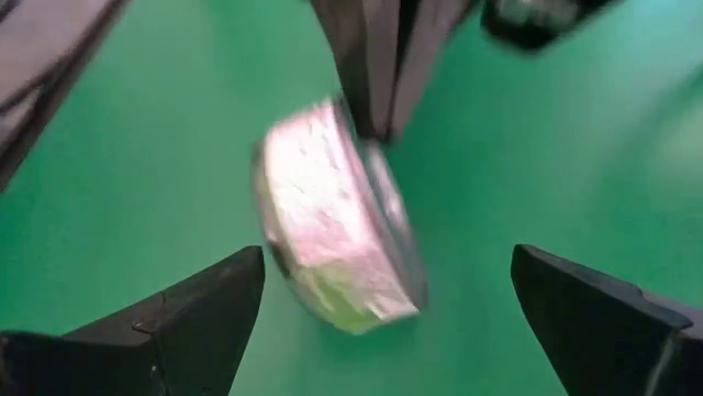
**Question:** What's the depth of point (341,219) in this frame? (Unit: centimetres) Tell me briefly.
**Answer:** Measured from the camera, point (341,219) is 10.2 cm away.

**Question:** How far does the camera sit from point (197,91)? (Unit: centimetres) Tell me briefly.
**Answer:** Point (197,91) has a depth from the camera of 24.5 cm.

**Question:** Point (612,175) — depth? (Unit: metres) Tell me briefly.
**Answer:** Seen from the camera, point (612,175) lies at a depth of 0.214 m.

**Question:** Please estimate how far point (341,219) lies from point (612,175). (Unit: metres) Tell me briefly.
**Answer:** The estimated distance from point (612,175) to point (341,219) is 0.195 m.

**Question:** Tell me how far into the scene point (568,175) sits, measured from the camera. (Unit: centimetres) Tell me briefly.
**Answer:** From the lens, point (568,175) is about 21.3 cm away.

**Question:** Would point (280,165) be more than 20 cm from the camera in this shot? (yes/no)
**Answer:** No

